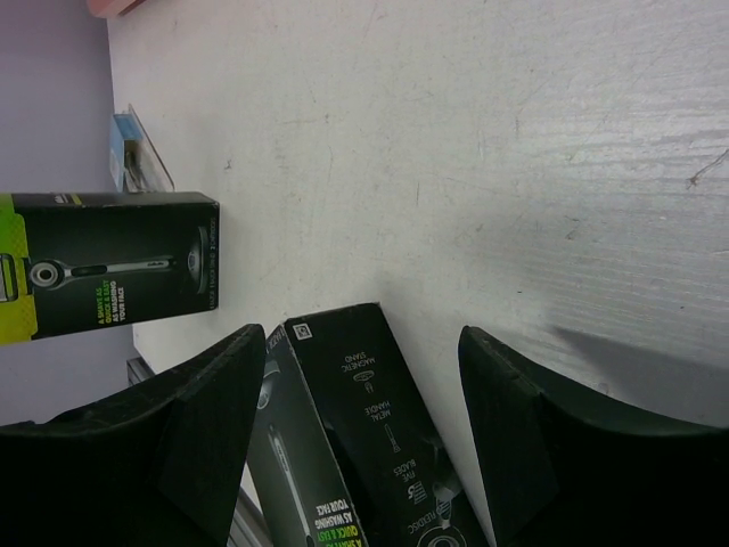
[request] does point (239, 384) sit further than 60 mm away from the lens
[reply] Yes.
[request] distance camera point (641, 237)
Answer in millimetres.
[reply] Roughly 130 mm.
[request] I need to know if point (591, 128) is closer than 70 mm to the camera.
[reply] No.
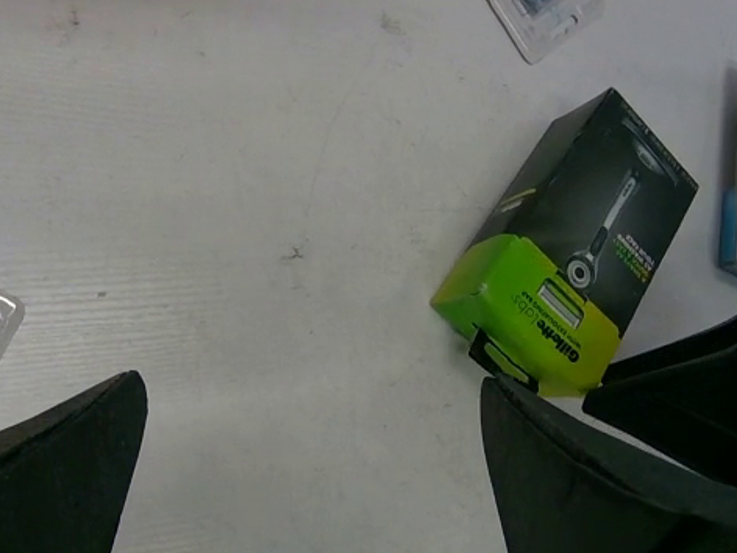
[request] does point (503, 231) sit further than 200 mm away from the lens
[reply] Yes.
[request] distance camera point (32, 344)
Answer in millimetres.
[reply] Roughly 286 mm.
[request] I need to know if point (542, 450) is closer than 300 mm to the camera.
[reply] Yes.
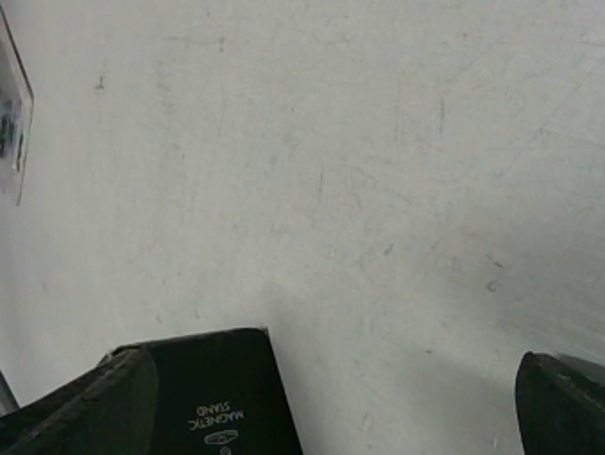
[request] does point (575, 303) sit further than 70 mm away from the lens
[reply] Yes.
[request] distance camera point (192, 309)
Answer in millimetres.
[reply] Roughly 291 mm.
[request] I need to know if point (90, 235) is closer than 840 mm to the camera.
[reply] Yes.
